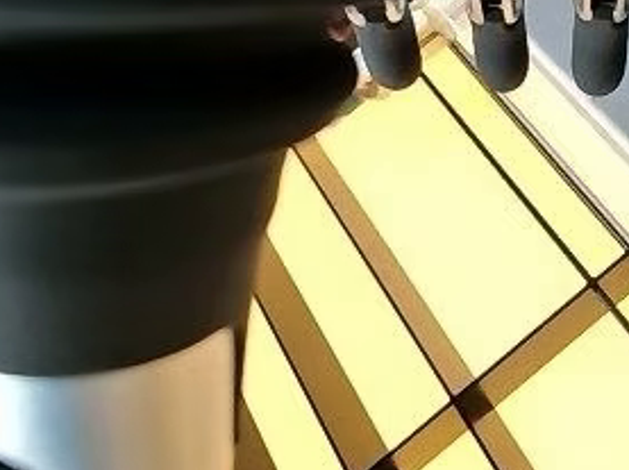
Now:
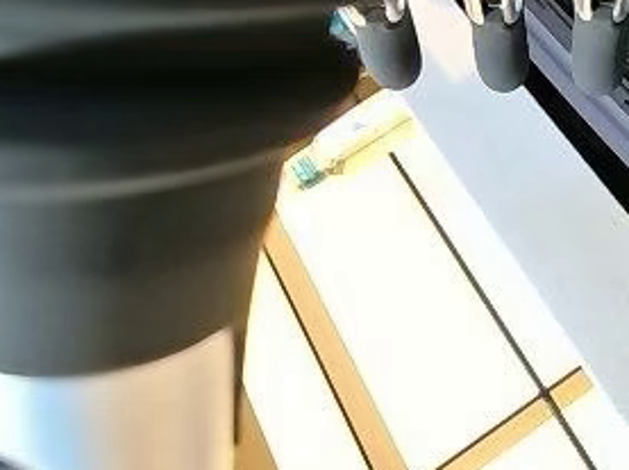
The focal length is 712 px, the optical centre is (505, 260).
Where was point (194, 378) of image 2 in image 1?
on the gripper
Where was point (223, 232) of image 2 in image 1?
on the gripper
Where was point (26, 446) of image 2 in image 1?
on the gripper
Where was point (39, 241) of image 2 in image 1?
on the gripper
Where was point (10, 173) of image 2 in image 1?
on the gripper
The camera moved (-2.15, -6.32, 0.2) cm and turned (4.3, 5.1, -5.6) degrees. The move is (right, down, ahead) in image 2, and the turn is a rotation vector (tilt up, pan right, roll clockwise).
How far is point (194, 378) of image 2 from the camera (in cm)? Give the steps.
In image 1: it moves with the camera, so can't triangulate
Depth ≈ 6.5 cm
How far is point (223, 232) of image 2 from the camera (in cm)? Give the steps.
In image 1: it moves with the camera, so can't triangulate
Depth ≈ 5.9 cm
